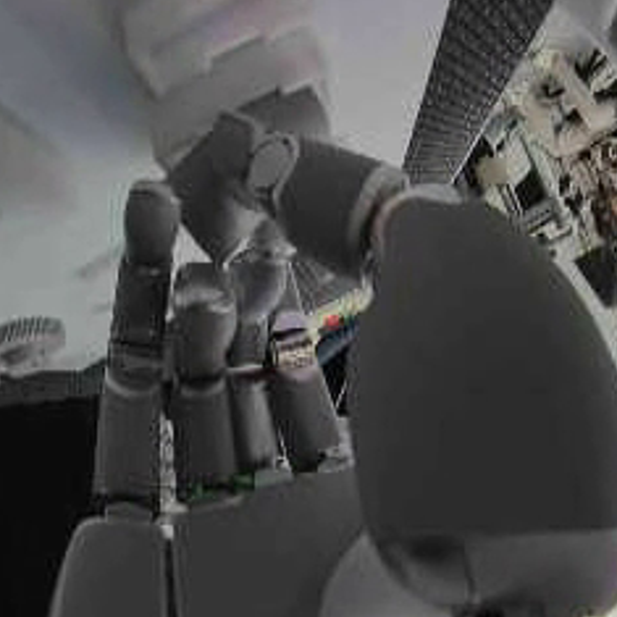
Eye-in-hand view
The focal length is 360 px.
[request] Distance of pixel (77,169) from camera < 5.9 centimetres? (yes/no)
[reply] no
[request] How far are pixel (358,61) and pixel (77,169) from each other, in centimeters? Round it.
[reply] Close to 12 centimetres.
[request] What's the distance to pixel (271,9) from the camera position, in centimeters? Round it.
[reply] Its depth is about 10 centimetres.
[request] In terms of depth, which comes first from the camera: pixel (187,129) or pixel (445,119)?
[reply] Looks like pixel (187,129).
[request] Compare the depth of pixel (358,61) and pixel (114,137). Which is farther?
[reply] Looks like pixel (358,61).
[request] Could you estimate how far pixel (400,66) is from the camera, in centimeters? Round it.
[reply] Close to 15 centimetres.
[request] How much distance lies between pixel (445,119) and pixel (271,9), point to point, in centimeters? Round it.
[reply] Best guess: 18 centimetres.
